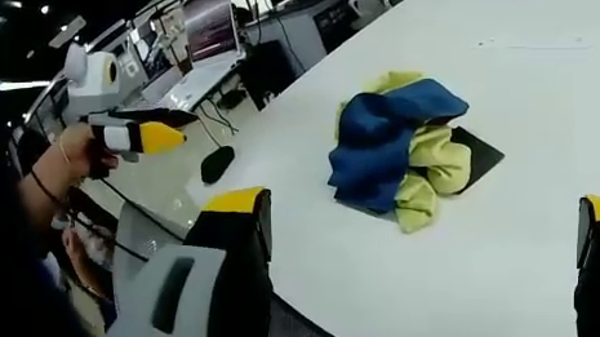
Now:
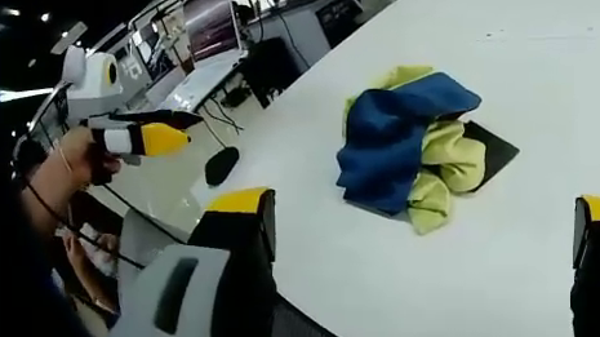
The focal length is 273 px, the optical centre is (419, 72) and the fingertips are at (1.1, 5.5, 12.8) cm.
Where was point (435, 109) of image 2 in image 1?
[422, 113]
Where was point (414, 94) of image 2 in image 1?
[404, 99]
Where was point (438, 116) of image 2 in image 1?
[427, 121]
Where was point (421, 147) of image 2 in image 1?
[408, 150]
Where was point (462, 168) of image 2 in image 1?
[448, 170]
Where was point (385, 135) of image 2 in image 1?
[375, 137]
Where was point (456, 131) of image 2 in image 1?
[443, 135]
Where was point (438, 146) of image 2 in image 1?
[425, 149]
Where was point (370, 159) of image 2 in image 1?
[361, 160]
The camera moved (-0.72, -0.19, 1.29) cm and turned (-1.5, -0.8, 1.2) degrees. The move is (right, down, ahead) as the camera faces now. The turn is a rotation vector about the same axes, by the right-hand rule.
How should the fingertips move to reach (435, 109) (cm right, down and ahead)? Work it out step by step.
Same point in image 1: (422, 113)
Lens distortion: small
Corrected for the turn = (422, 113) rotated by (1.5, 0.8, -1.2) degrees = (427, 106)
Shift in x = 427 - 435 = -8 px, too small to triangulate
Estimated depth ≈ 29.1 cm
Right of the camera = (x - centre x) × depth / focal length = (435 - 419) × 29.1 / 273 = 1.7 cm
Down from the camera = (y - centre y) × depth / focal length = (109 - 72) × 29.1 / 273 = 3.9 cm
From the fingertips = (right, down, depth) - fingertips = (1.7, 3.9, 29.1) - (1.1, 5.5, 12.8) = (0.6, -1.6, 16.3) cm
Is that point where the fingertips would close? no
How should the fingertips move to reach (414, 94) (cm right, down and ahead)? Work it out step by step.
Same point in image 1: (404, 99)
Lens distortion: small
Corrected for the turn = (404, 99) rotated by (1.5, 0.8, -1.2) degrees = (408, 92)
Shift in x = 408 - 414 = -6 px, too small to triangulate
Estimated depth ≈ 29.8 cm
Right of the camera = (x - centre x) × depth / focal length = (414 - 419) × 29.8 / 273 = -0.5 cm
Down from the camera = (y - centre y) × depth / focal length = (94 - 72) × 29.8 / 273 = 2.4 cm
From the fingertips = (right, down, depth) - fingertips = (-0.5, 2.4, 29.8) - (1.1, 5.5, 12.8) = (-1.6, -3.1, 17.0) cm
Is that point where the fingertips would close? no
